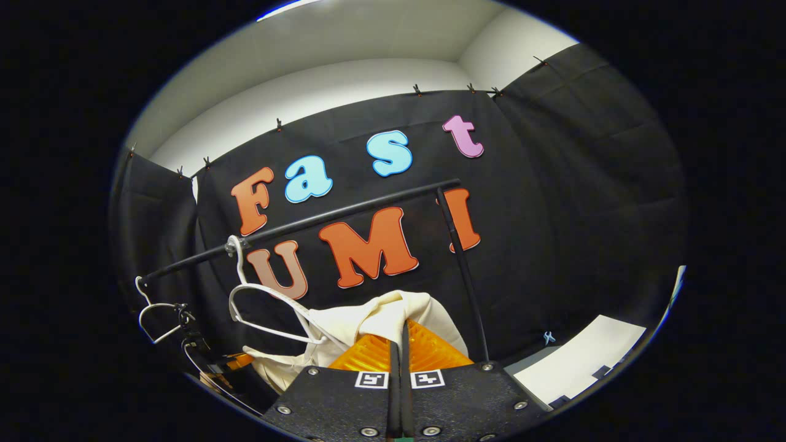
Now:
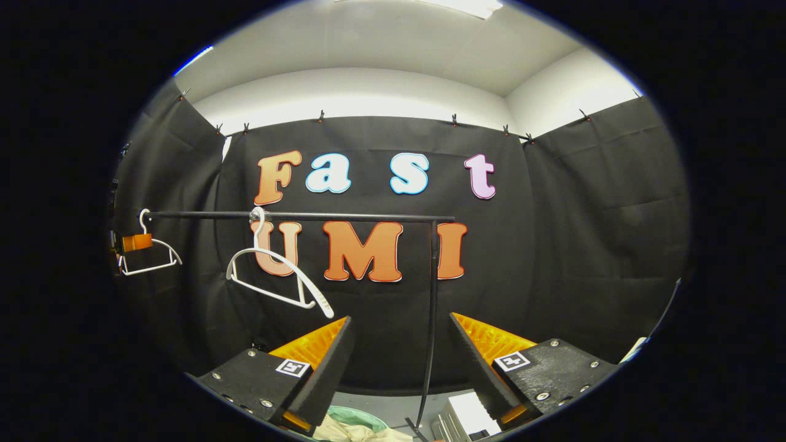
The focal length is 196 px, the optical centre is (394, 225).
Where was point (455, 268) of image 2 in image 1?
[471, 236]
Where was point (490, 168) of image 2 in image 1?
[470, 126]
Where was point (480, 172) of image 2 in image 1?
[462, 133]
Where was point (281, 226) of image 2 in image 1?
[277, 248]
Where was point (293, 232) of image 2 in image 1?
[291, 251]
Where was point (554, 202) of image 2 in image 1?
[544, 145]
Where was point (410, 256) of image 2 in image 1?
[420, 237]
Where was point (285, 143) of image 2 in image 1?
[252, 164]
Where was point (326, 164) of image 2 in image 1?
[301, 170]
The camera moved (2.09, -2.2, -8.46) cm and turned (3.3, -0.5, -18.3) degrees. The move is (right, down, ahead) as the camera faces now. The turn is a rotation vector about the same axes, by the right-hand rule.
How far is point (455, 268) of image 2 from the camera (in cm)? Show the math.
Same point in image 1: (471, 236)
Lens distortion: too large to triangulate
Depth ~ 98.3 cm
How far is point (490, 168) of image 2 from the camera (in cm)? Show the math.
Same point in image 1: (470, 126)
Lens distortion: too large to triangulate
Depth ~ 104.3 cm
